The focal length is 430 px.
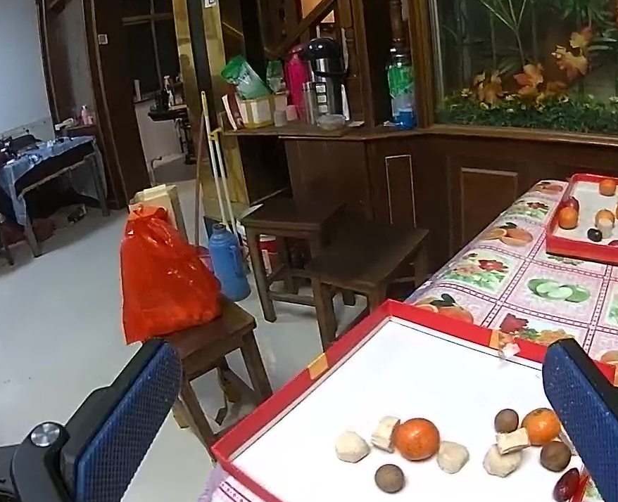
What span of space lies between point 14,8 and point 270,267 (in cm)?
437.8

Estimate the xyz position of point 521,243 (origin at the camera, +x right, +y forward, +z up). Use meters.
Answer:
(0.325, 0.613, 0.007)

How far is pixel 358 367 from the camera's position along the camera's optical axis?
431 mm

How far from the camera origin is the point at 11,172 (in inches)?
108.04

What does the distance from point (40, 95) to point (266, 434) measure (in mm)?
5046

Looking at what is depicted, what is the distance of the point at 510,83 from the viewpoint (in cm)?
134.7

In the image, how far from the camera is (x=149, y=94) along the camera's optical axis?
16.303ft

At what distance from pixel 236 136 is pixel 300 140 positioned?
0.481 m

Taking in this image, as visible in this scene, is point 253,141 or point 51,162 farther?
point 51,162

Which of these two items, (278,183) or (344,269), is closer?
(344,269)

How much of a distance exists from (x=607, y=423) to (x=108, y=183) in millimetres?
4106

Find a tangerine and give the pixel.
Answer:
(417,437)

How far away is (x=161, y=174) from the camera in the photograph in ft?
13.971

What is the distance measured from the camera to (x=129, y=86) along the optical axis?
11.070ft

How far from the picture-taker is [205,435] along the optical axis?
1065mm

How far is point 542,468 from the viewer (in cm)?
27.5

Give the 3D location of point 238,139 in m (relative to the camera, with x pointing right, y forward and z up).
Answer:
(-0.366, 2.137, 0.558)

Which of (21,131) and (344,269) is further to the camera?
(21,131)
